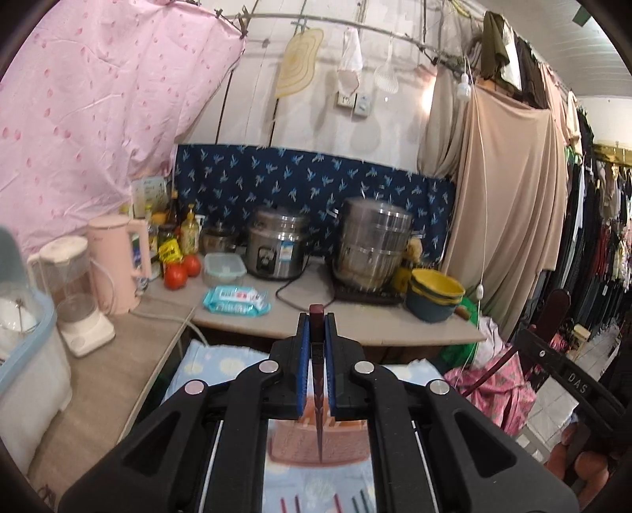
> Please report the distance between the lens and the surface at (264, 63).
~961 mm
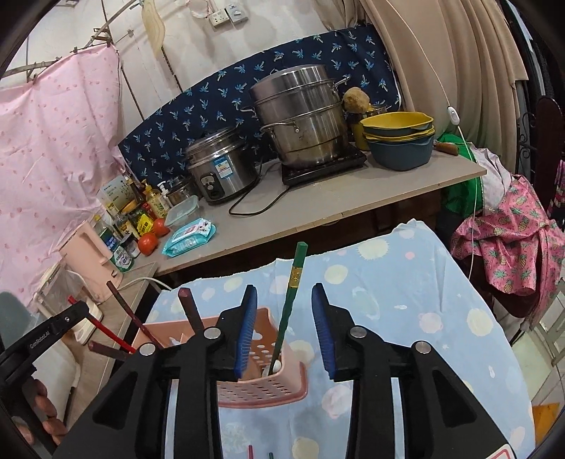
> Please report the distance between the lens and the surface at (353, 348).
~70 mm
